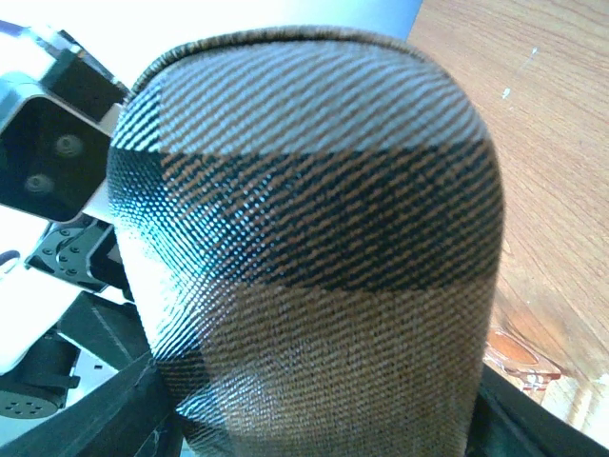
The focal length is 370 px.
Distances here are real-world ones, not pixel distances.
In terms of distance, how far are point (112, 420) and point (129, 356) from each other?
0.277ft

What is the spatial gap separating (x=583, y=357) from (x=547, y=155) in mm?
134

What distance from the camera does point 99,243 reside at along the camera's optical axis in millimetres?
177

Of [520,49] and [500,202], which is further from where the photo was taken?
[520,49]

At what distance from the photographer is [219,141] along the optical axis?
0.160 ft

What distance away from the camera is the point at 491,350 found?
28.4 cm

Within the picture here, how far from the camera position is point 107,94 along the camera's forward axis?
14.1 cm

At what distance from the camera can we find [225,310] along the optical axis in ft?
0.184

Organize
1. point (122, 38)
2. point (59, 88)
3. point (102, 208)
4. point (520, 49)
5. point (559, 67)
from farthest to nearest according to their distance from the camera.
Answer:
point (122, 38)
point (520, 49)
point (559, 67)
point (102, 208)
point (59, 88)

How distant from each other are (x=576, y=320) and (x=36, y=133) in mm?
291

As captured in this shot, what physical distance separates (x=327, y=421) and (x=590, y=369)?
0.227m

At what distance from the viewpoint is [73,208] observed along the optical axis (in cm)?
15.1

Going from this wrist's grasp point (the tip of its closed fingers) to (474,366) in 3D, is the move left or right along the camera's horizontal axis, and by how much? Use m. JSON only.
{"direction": "right", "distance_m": 0.027}

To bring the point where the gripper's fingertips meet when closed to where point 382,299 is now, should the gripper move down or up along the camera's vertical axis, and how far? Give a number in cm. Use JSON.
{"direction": "up", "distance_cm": 2.2}

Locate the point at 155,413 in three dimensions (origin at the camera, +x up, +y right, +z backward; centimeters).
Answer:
(-3.9, -3.1, -7.6)

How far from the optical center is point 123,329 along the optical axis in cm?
14.4

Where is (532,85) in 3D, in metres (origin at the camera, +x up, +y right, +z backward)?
(0.107, 0.173, -0.280)

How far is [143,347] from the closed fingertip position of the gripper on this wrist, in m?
0.079

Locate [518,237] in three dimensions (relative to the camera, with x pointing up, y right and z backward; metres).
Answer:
(-0.008, 0.159, -0.275)

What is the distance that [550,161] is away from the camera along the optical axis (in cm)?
25.6

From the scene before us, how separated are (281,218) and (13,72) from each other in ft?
0.443

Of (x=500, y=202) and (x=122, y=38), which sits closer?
(x=500, y=202)

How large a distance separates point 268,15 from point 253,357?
0.545m

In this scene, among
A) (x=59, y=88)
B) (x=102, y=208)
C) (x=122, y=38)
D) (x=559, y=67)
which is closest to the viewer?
(x=59, y=88)

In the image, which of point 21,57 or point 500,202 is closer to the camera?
point 500,202

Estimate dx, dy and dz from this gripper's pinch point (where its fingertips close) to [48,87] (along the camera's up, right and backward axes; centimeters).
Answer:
(8.0, -8.9, -3.0)

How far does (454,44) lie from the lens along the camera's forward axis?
38.0 cm
